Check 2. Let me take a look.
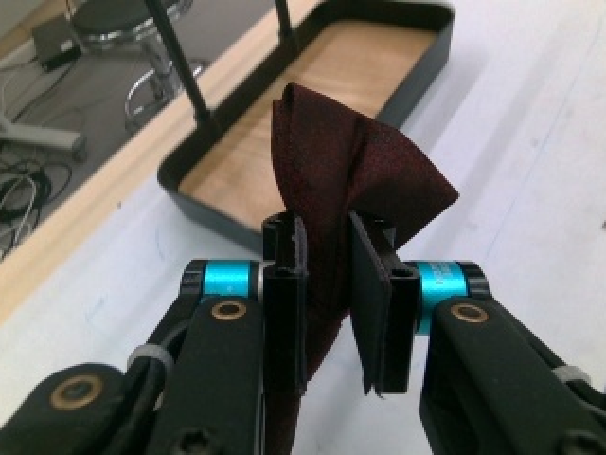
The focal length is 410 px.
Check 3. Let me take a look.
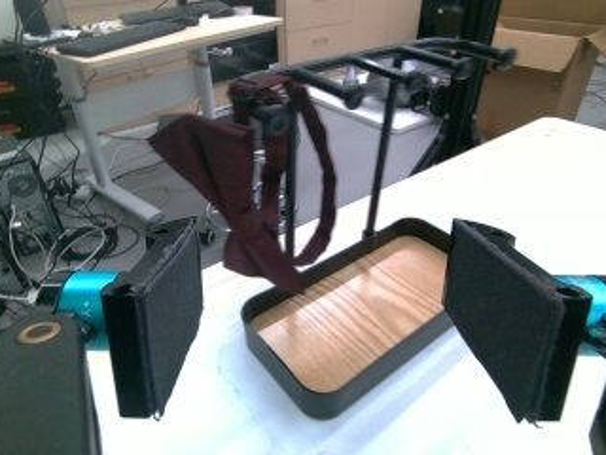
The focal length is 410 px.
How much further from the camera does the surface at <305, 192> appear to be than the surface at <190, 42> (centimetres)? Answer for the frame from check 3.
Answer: ~46.0 cm
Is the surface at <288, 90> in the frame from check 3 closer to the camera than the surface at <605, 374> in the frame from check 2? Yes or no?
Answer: No
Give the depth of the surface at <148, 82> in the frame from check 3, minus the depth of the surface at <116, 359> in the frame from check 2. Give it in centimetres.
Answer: 155.7 cm
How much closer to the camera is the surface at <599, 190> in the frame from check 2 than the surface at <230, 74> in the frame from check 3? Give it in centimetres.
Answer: 257.2 cm
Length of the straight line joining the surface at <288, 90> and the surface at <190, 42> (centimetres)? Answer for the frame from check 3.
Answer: ~130.2 cm
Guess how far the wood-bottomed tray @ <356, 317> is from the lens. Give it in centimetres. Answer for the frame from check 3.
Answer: ~31.9 cm
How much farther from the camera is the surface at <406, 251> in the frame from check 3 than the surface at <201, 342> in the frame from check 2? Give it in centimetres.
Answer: 32.0 cm
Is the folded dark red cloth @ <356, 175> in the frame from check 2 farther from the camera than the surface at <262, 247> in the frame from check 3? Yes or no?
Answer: No
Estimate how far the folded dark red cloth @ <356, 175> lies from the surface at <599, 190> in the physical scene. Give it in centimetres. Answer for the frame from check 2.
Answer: ~15.6 cm
